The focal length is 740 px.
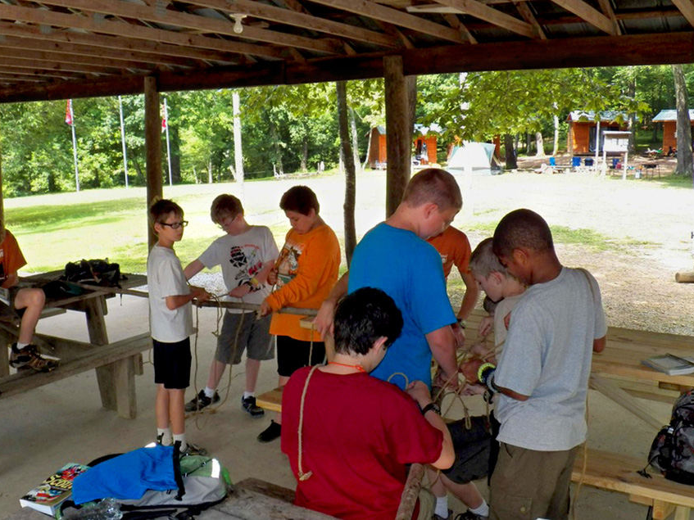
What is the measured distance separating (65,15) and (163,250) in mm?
2165

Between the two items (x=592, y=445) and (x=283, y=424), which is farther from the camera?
(x=592, y=445)

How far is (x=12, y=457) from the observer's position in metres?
4.74

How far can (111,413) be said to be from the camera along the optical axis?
5.54 metres

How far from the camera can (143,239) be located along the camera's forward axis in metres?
18.7

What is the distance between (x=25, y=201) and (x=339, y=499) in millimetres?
32542

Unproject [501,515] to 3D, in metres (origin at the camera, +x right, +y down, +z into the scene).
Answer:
(0.57, 0.95, 2.76)

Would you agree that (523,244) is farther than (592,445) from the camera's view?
No

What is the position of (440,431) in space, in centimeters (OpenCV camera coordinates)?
(29, 53, 229)

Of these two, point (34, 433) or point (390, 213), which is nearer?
point (34, 433)

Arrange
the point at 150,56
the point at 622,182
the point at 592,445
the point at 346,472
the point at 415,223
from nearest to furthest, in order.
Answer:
the point at 346,472 < the point at 415,223 < the point at 592,445 < the point at 150,56 < the point at 622,182

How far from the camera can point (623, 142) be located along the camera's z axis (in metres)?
30.3

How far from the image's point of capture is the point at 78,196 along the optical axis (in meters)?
32.5

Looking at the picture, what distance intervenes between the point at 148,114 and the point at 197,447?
16.5 ft

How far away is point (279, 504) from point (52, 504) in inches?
28.2

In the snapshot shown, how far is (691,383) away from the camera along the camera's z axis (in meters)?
3.47

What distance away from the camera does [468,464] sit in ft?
10.6

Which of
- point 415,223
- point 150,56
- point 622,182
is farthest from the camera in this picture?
point 622,182

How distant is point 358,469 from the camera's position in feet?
7.42

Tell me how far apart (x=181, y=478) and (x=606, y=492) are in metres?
2.77

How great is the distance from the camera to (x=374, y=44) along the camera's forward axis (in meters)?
6.74

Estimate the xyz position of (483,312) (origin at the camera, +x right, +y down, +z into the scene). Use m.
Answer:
(0.93, 0.36, 5.07)

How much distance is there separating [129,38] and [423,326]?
4517 millimetres
